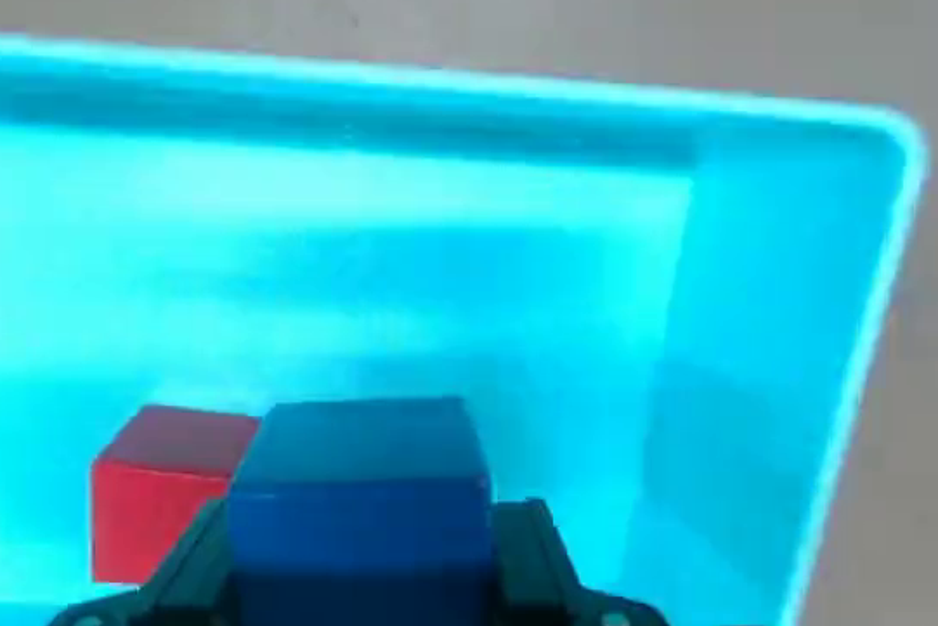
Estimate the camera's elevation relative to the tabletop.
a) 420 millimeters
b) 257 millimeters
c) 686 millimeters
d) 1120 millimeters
b
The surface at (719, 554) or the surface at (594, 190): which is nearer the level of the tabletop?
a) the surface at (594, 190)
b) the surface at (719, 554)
a
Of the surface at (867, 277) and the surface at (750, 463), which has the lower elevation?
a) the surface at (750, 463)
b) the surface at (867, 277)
a
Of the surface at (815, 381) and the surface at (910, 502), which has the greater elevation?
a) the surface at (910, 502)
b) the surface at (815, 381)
b
